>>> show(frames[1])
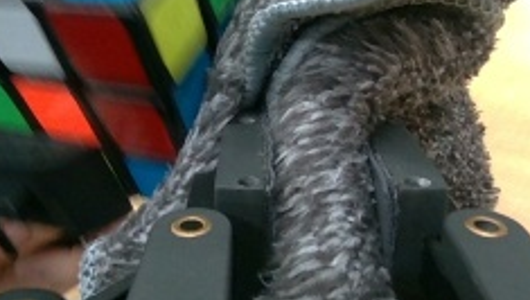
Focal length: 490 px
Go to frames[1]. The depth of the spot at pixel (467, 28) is 9.1 cm.
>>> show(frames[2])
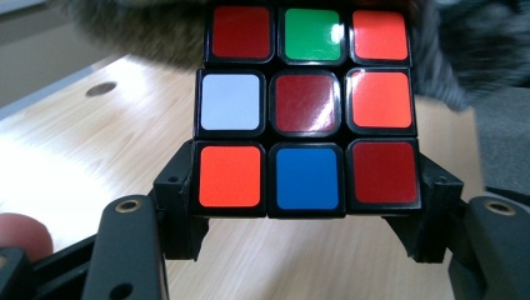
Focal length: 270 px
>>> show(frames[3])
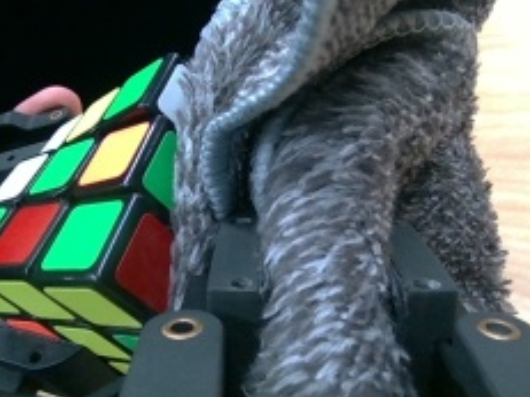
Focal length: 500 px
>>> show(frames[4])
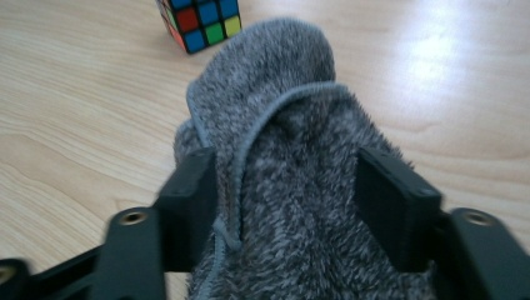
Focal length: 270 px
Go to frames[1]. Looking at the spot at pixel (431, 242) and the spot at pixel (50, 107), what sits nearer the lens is the spot at pixel (431, 242).
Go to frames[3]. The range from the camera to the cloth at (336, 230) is 7.7 cm.
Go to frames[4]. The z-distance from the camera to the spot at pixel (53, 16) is 31.3 cm.
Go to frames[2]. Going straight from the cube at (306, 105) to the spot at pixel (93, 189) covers 25.8 cm.
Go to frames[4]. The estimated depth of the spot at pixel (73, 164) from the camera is 17.9 cm.
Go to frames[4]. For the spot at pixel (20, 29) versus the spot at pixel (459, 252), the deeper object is the spot at pixel (20, 29).
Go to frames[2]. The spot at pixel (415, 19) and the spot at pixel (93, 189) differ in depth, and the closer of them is the spot at pixel (415, 19).
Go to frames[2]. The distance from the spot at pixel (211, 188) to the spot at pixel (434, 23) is 9.1 cm.
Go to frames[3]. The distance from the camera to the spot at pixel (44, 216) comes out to 12.6 cm.
